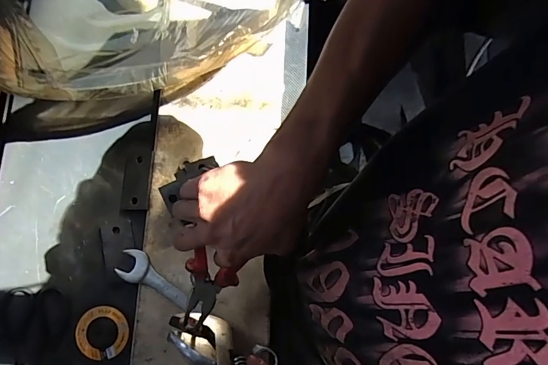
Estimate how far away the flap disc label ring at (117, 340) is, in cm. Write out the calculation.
Edges: (102, 305), (102, 361)
Physical size ≈ 8.8 cm
Size in pixels = 361 − 305 = 56 px
Focal length ≈ 380 px
Depth = focal length × physical size / size in pixels = 380 × 8.8 / 56 = 59.7 cm
